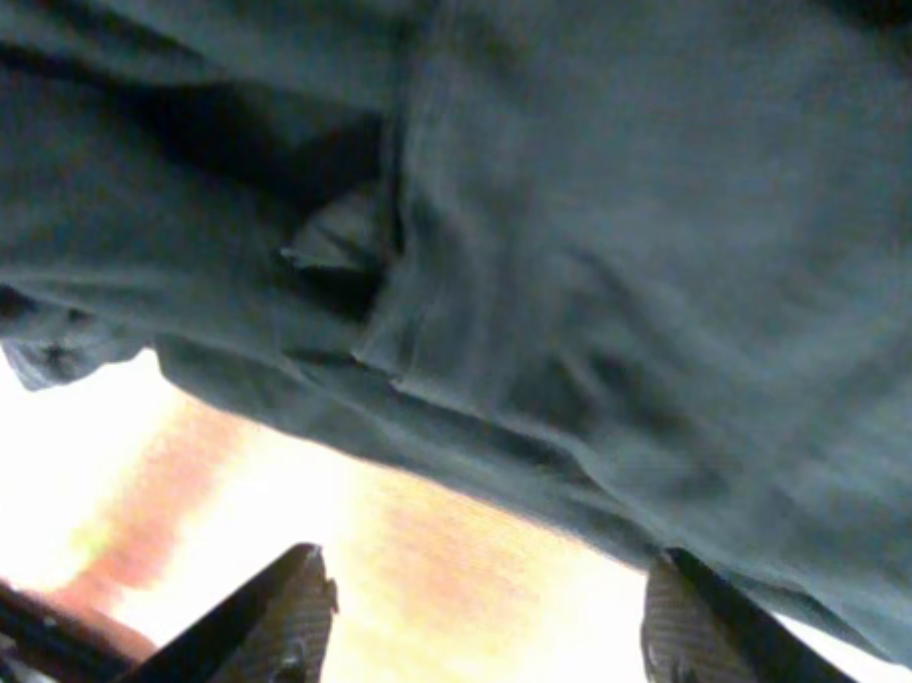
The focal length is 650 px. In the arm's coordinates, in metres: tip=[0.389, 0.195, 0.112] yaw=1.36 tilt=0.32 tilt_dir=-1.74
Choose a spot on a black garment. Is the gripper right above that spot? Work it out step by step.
Black garment: at (705, 313)
Going straight down, the gripper lands at: (596, 333)
Gap right in the image ≈ 0.027 m
Gap up in the image ≈ 0.011 m
Image right, in the arm's axes = (cos(yaw), sin(yaw)) = (cos(1.36), sin(1.36)) = (0.209, 0.978)
Image up, in the arm's axes = (-sin(yaw), cos(yaw)) = (-0.978, 0.209)
Move = gap right × image right + gap up × image up = 0.027 × (0.209, 0.978) + 0.011 × (-0.978, 0.209) = (-0.005, 0.029) m
New position = tip + move = (0.389, 0.195) + (-0.005, 0.029) = (0.384, 0.224) m
Length of the move = √((-0.005)² + 0.029²) = 0.029 m
Lined up (within 0.02 m)? 0.029 ≥ 0.02, so no
